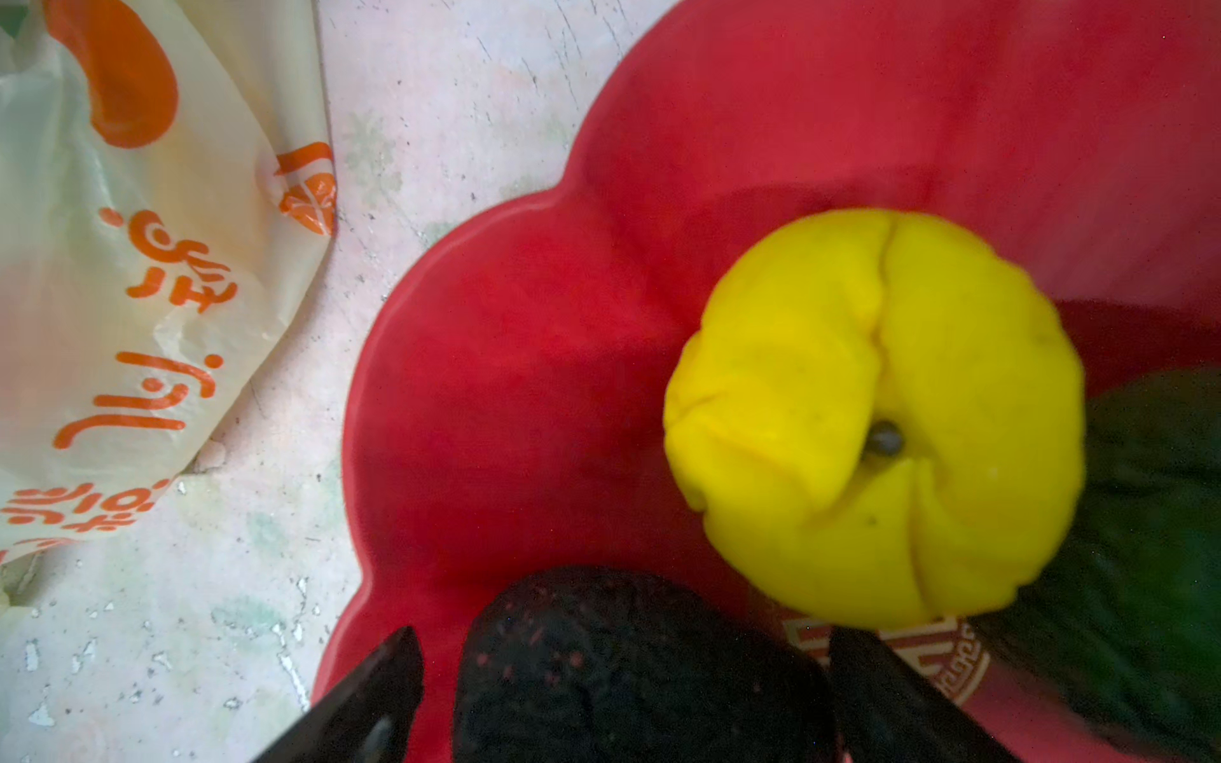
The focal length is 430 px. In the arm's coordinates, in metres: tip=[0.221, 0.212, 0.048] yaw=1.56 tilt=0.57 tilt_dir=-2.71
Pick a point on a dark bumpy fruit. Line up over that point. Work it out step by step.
Dark bumpy fruit: pixel (634, 666)
Going straight down, the gripper lands at: (616, 643)
Gap right in the image ≈ 0.007 m
Gap up in the image ≈ 0.003 m
Image right, in the arm's axes = (cos(yaw), sin(yaw)) = (cos(1.56), sin(1.56)) = (0.011, 1.000)
Image up, in the arm's axes = (-sin(yaw), cos(yaw)) = (-1.000, 0.011)
Move = gap right × image right + gap up × image up = 0.007 × (0.011, 1.000) + 0.003 × (-1.000, 0.011) = (-0.003, 0.007) m
New position = tip + move = (0.221, 0.212) + (-0.003, 0.007) = (0.218, 0.219) m
Distance to move = √((-0.003)² + 0.007²) = 0.008 m
Lined up already (within 0.02 m)? 0.008 < 0.02, so yes
